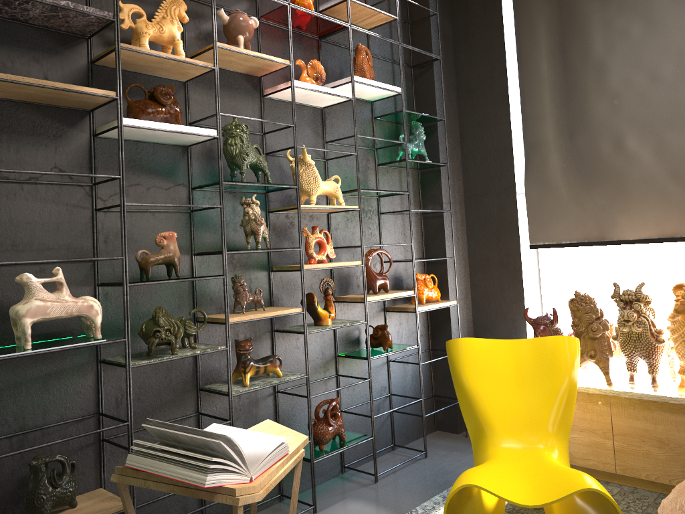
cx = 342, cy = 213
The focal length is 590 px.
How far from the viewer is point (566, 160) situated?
4.05 m

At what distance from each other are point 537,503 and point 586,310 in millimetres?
1330

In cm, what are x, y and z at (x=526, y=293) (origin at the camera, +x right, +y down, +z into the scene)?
(133, 57, 427)

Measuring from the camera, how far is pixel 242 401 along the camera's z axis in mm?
3145

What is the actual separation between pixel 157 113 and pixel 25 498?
5.34 feet

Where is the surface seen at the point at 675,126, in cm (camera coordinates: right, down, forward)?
(202, -53, 358)

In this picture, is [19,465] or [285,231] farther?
[285,231]

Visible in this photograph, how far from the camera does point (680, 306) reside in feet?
9.68

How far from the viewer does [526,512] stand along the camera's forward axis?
2959mm

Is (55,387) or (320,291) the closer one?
(55,387)

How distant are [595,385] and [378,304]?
4.63 ft

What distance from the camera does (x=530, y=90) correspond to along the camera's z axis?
4.22 meters

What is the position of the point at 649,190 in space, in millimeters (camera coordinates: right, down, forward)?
(1900, -146, 3658)

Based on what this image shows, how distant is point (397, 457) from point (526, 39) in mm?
3027

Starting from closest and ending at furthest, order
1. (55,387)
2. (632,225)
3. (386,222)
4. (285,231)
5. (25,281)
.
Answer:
(25,281), (55,387), (285,231), (632,225), (386,222)

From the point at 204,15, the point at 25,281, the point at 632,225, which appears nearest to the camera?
the point at 25,281

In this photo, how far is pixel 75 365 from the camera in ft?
8.31

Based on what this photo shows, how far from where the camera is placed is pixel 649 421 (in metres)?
3.11

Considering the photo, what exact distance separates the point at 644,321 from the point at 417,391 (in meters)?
1.70

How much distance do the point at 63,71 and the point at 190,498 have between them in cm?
208

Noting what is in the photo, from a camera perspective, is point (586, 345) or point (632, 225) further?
point (632, 225)

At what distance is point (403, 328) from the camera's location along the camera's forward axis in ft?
13.7

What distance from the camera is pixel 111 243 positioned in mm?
2697
